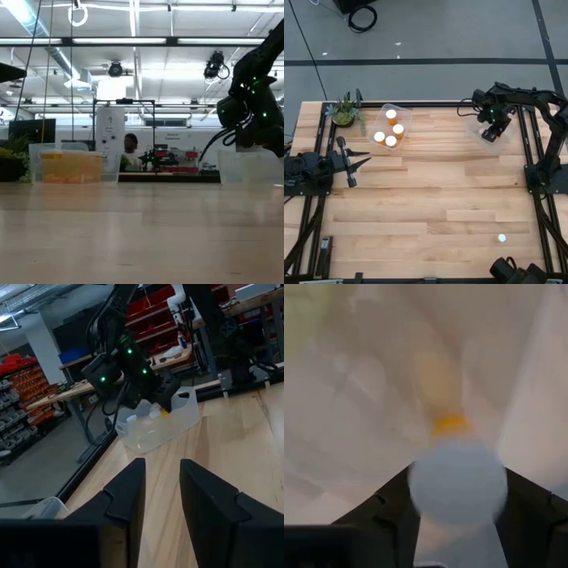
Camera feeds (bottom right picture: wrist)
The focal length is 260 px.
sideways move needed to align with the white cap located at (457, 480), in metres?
left 0.004 m

